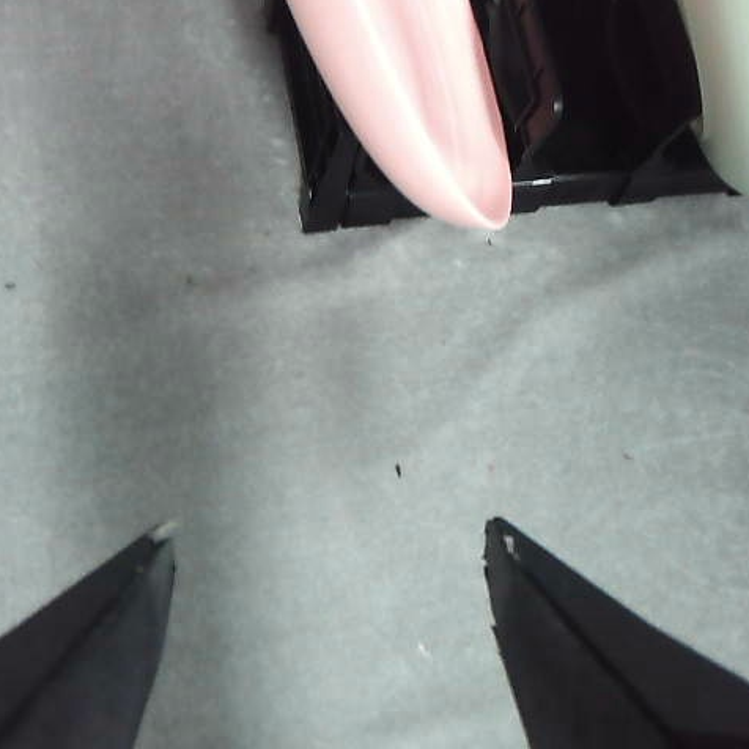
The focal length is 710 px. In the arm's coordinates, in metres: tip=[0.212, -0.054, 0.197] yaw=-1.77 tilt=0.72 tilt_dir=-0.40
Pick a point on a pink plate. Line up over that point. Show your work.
Pink plate: at (402, 60)
Where the gripper would land: (259, 592)
Gap right in the image ≈ 0.027 m
Gap up in the image ≈ 0.142 m
Image right, in the arm's axes = (cos(yaw), sin(yaw)) = (cos(-1.77), sin(-1.77)) = (-0.198, -0.980)
Image up, in the arm's axes = (-sin(yaw), cos(yaw)) = (0.980, -0.198)
Move = gap right * image right + gap up * image up = 0.027 * (-0.198, -0.980) + 0.142 * (0.980, -0.198) = (0.134, -0.055) m
Target = tip + move = (0.212, -0.054) + (0.134, -0.055) = (0.346, -0.109) m
Length of the move = sqrt(0.134^2 + (-0.055)^2) = 0.145 m
Lined up before the move (within 0.02 m)? 0.145 >= 0.02, so no
